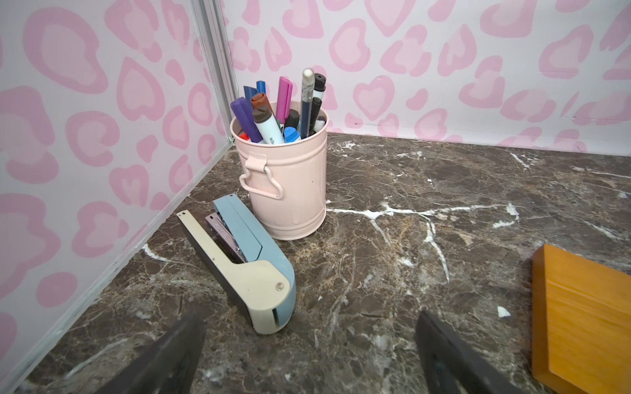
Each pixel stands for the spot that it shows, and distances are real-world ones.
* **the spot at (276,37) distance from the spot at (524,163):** 0.450 metres
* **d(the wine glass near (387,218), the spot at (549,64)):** not in this picture
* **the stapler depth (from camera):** 0.186 metres
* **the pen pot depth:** 0.203 metres
